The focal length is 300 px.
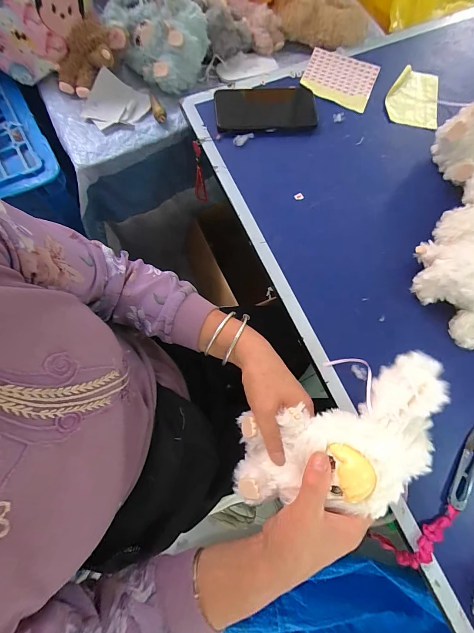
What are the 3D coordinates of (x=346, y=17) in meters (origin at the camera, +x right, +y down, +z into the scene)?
(0.190, -0.517, 0.520)

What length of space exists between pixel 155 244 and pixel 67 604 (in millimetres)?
637

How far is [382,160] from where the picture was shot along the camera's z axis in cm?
49.0

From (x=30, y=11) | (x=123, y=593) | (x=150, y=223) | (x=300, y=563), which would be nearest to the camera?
(x=300, y=563)

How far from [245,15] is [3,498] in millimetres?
736

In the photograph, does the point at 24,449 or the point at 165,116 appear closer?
the point at 24,449

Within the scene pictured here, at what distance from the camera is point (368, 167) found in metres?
0.483

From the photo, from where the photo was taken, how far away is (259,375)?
31.6 cm

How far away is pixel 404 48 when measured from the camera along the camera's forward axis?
1.808 ft

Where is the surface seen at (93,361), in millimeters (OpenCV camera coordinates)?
(-134, 42, 280)

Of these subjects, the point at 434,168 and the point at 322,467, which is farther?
the point at 434,168

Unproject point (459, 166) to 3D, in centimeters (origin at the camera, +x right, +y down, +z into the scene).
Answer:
(33.6, -22.6, 45.3)

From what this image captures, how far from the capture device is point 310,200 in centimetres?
46.4

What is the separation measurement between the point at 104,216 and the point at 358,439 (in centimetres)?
61.0

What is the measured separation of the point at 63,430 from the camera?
0.791 feet

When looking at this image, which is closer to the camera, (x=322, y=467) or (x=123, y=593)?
(x=322, y=467)

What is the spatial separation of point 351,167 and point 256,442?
439 millimetres

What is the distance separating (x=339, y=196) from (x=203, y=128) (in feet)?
0.795

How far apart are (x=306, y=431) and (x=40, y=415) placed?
23.1 centimetres

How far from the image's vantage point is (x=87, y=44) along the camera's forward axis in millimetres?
477

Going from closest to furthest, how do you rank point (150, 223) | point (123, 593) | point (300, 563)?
point (300, 563) < point (123, 593) < point (150, 223)

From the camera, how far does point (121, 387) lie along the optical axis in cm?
30.7

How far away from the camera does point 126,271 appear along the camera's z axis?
0.383 meters
